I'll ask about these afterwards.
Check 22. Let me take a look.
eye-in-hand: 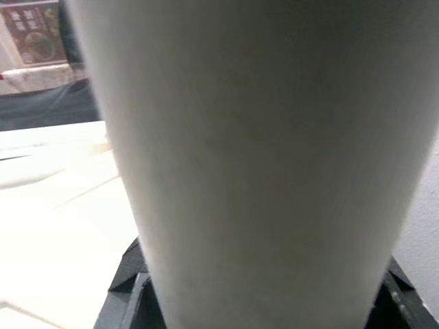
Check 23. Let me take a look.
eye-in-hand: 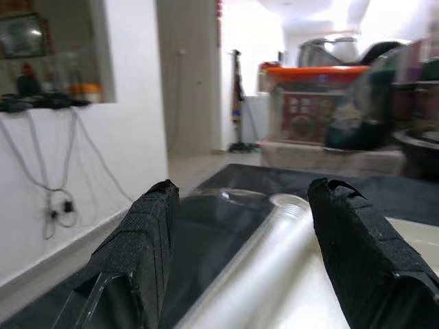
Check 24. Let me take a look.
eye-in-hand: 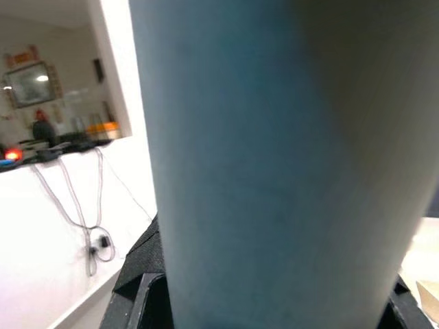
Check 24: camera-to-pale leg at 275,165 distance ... 5 centimeters
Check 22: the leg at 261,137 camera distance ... 4 centimeters
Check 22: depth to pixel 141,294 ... 6 centimeters
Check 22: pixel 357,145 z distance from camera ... 4 centimeters
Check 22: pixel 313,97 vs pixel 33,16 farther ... pixel 33,16
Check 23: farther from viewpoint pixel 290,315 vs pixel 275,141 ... pixel 275,141
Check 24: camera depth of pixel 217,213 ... 6 centimeters
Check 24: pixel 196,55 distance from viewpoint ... 5 centimeters
